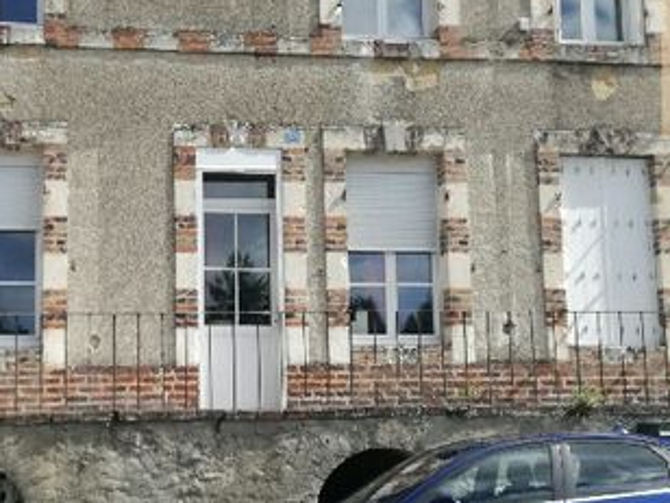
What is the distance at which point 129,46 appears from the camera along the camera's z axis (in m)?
12.2

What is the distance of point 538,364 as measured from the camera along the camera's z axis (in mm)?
12779

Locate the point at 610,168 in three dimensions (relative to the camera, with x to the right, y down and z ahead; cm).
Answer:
(272, -82, 1337)

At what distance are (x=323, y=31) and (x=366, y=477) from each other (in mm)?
4345

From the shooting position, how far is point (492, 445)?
28.0ft

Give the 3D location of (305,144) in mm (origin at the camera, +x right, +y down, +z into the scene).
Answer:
(-281, -1009, 12499)

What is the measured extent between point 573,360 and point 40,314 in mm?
5075

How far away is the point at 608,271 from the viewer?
13.2 meters

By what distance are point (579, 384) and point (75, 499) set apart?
5231 mm

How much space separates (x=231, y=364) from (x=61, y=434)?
2.54 m

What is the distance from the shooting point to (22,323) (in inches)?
466

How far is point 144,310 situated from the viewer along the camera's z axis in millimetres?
11961

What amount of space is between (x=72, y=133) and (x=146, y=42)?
1128mm

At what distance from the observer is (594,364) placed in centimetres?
1294

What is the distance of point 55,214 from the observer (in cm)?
1181

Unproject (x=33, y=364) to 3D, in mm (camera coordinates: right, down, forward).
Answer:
(-2694, 1014, 11651)

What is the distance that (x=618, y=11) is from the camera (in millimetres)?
13782

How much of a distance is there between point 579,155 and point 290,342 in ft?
11.4
